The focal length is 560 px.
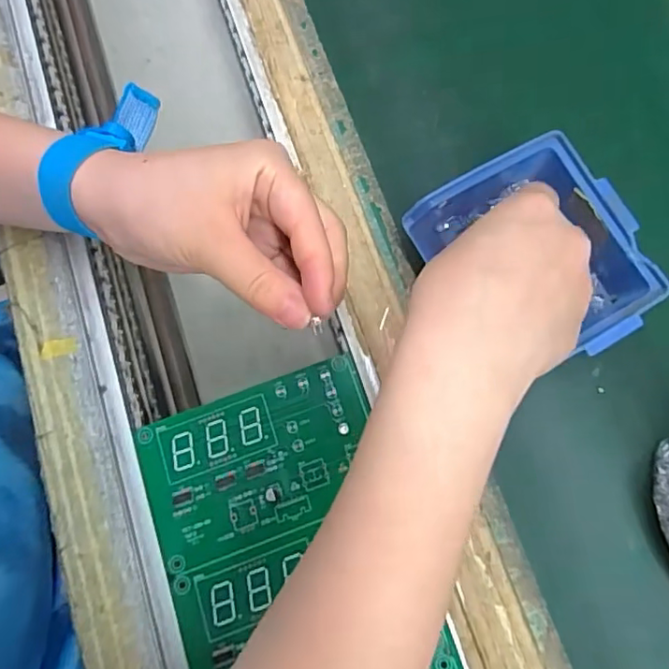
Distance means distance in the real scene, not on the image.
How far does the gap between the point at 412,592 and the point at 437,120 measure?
24.9cm

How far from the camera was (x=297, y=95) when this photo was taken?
32.5 centimetres

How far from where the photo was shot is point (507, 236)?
0.229m

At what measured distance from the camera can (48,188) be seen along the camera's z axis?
9.68 inches

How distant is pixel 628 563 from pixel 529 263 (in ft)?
0.569

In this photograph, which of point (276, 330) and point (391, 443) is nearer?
point (391, 443)

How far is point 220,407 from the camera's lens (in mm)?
323

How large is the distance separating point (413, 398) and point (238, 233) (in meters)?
0.100

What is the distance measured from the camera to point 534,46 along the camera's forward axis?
328 mm

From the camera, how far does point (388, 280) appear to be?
0.314 metres

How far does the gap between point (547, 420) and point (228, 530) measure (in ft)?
0.587

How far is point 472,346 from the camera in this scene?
8.15 inches

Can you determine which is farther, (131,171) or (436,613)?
(131,171)

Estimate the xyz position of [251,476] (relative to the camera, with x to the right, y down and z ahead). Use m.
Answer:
(-0.043, 0.071, 0.318)

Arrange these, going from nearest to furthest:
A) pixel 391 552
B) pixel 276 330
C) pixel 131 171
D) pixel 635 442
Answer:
pixel 391 552
pixel 131 171
pixel 635 442
pixel 276 330

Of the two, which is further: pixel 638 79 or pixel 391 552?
pixel 638 79

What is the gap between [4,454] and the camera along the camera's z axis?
1.061 ft

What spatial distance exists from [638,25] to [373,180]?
0.680 ft

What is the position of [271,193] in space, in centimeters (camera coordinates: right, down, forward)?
(-2.6, -6.2, 23.3)

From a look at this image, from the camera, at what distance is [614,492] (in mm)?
306

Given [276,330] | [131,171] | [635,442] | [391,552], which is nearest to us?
[391,552]

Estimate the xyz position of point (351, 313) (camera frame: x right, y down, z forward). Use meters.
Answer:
(0.010, -0.015, 0.319)

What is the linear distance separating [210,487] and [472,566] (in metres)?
0.139
